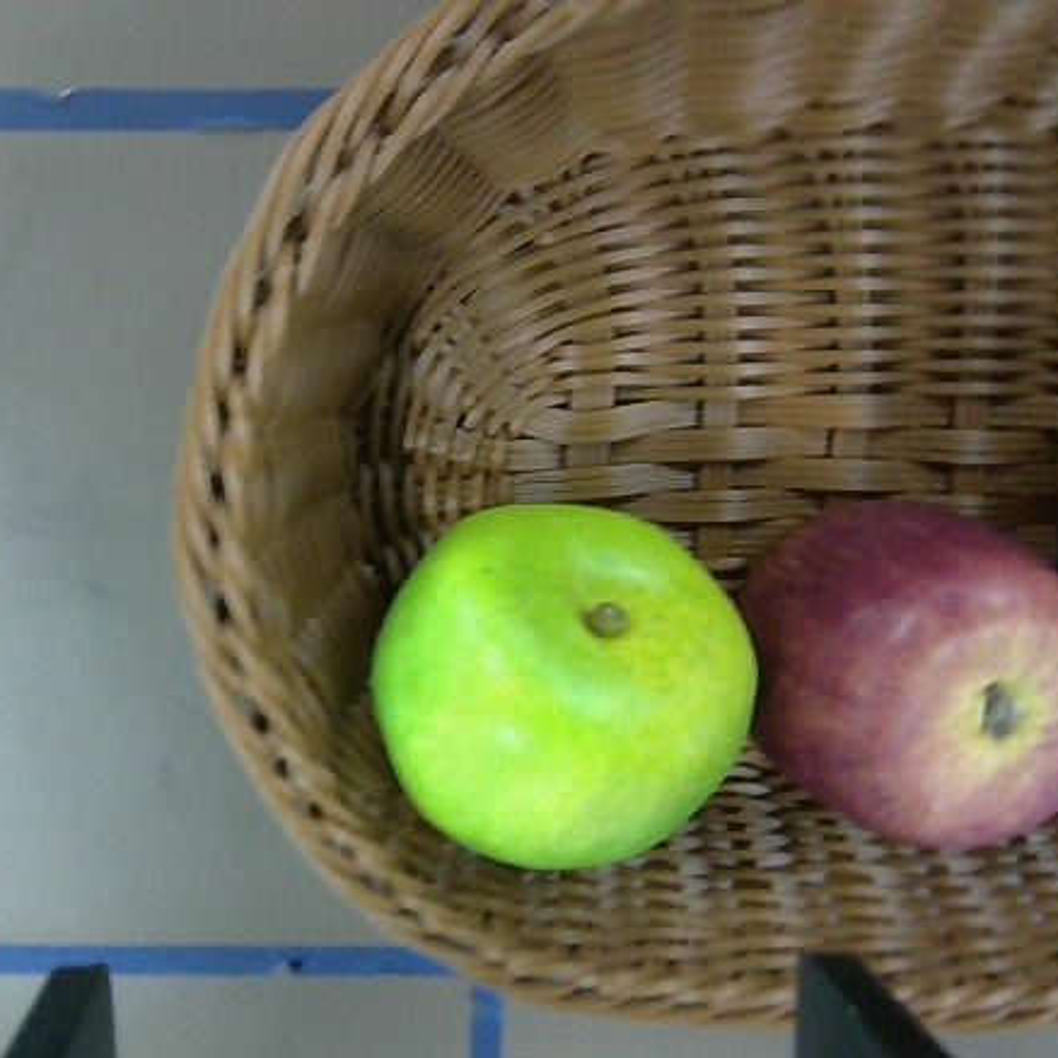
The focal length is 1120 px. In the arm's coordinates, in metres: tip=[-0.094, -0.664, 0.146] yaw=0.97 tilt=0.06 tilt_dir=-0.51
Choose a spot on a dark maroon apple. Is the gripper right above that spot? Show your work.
Dark maroon apple: at (936, 699)
Spot straight below the gripper: (418, 784)
Error right in the image ~ 0.109 m
Error up in the image ~ 0.016 m
Image right, in the arm's axes = (cos(yaw), sin(yaw)) = (cos(0.97), sin(0.97)) = (0.565, 0.825)
Image up, in the arm's axes = (-sin(yaw), cos(yaw)) = (-0.825, 0.565)
Move = error right * image right + error up * image up = 0.109 * (0.565, 0.825) + 0.016 * (-0.825, 0.565) = (0.048, 0.099) m
Target = tip + move = (-0.094, -0.664) + (0.048, 0.099) = (-0.046, -0.565) m
Length of the move = sqrt(0.048**2 + 0.099**2) = 0.110 m
Lined up (within 0.02 m)? 0.110 >= 0.02, so no
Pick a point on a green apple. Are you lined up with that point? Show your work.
Green apple: at (566, 665)
Spot straight below the gripper: (418, 784)
Error right in the image ~ 0.031 m
Error up in the image ~ 0.027 m
Image right, in the arm's axes = (cos(yaw), sin(yaw)) = (cos(0.97), sin(0.97)) = (0.565, 0.825)
Image up, in the arm's axes = (-sin(yaw), cos(yaw)) = (-0.825, 0.565)
Move = error right * image right + error up * image up = 0.031 * (0.565, 0.825) + 0.027 * (-0.825, 0.565) = (-0.005, 0.041) m
Target = tip + move = (-0.094, -0.664) + (-0.005, 0.041) = (-0.099, -0.623) m
Length of the move = sqrt((-0.005)**2 + 0.041**2) = 0.041 m
Lined up (within 0.02 m)? 0.041 >= 0.02, so no
